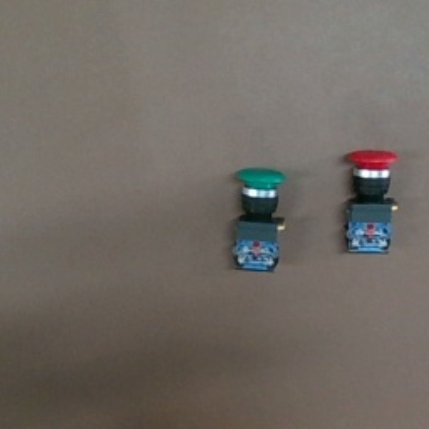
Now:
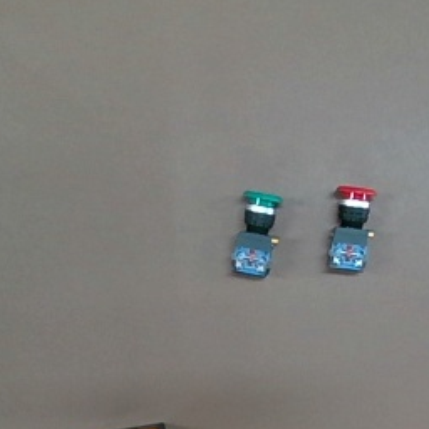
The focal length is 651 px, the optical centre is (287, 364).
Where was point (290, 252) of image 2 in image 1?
[300, 233]
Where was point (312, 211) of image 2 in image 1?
[321, 183]
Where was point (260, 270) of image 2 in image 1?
[268, 264]
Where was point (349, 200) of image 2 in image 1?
[364, 170]
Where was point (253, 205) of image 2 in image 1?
[251, 189]
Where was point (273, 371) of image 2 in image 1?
[294, 367]
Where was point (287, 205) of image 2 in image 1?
[290, 179]
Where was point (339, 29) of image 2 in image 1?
out of view
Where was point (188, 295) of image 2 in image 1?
[187, 296]
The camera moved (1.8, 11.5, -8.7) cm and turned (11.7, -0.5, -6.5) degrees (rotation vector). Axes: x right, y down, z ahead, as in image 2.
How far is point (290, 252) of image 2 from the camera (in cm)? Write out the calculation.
Match in image 1: (300, 233)
Lens distortion: small
Without the rotation = (300, 233) rotated by (-11.7, 0.5, 6.5) degrees = (312, 370)
Disparity in y = 370 - 252 = 118 px
Pixels from centre = 370 - 364 = 6 px
Depth = (focal length · move down - pixels from centre · move ahead) / disparity = (651 · 11.5 - 6 · (-8.7)) / 118 = (7486.5 - (-52.2)) / 118 = 7538.7 / 118 = 63.9 cm
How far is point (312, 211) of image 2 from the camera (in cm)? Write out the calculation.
Match in image 1: (321, 183)
Lens distortion: small
Without the rotation = (321, 183) rotated by (-11.7, 0.5, 6.5) degrees = (338, 325)
Disparity in y = 325 - 211 = 114 px
Pixels from centre = 325 - 364 = -39 px
Depth = (focal length · move down - pixels from centre · move ahead) / disparity = (651 · 11.5 - (-39) · (-8.7)) / 114 = (7486.5 - 339.3) / 114 = 7147.2 / 114 = 62.7 cm
